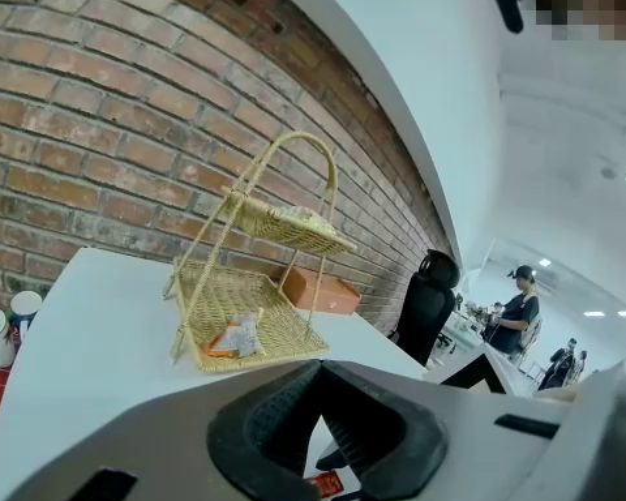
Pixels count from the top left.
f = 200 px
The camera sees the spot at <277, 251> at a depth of 0.592m.
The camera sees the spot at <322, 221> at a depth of 0.261m.
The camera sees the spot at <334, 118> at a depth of 0.527m.
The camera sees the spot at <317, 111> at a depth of 0.489m.
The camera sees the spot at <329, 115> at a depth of 0.515m.
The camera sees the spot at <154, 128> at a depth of 0.295m.
